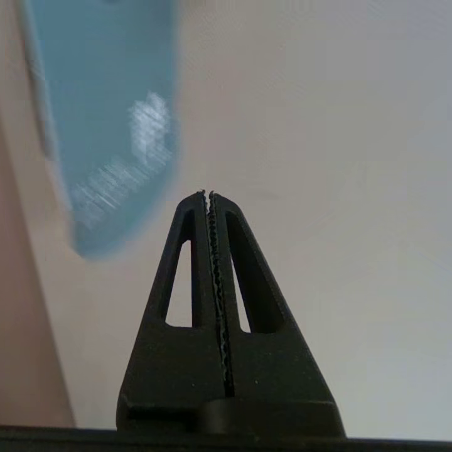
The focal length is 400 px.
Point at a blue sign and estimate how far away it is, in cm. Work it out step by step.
Position in the image: (109, 125)
Edge pixels: (41, 129), (176, 127)
Span in the image = √((176 - 41)² + (129 - 127)²) = 135 px
Real span ≈ 8.1 cm
Distance from the camera = focal length · real span / span in the image = 400 · 8.1 / 135 = 24.0 cm
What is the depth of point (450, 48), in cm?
18.1
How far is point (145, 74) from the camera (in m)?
0.209
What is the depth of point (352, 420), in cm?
40.5
